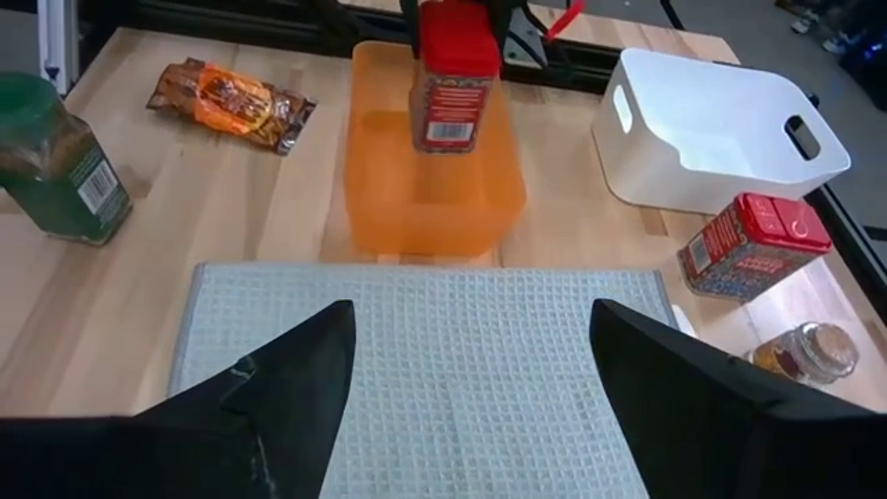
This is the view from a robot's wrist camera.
**Question:** Relative move from jaws to the red lid located at <458, 40>, in centimetres?
**Answer:** left 0.1, up 7.6 and forward 20.0

**Question:** The red boxy container located at <762, 240>, relative to the gripper: left side or right side?
**Answer:** right

**Question:** Distance from the jaw tips to the green-topped jar located at <60, 180> along the approach axis, in centimetres? Digits only.
**Answer:** 16.2

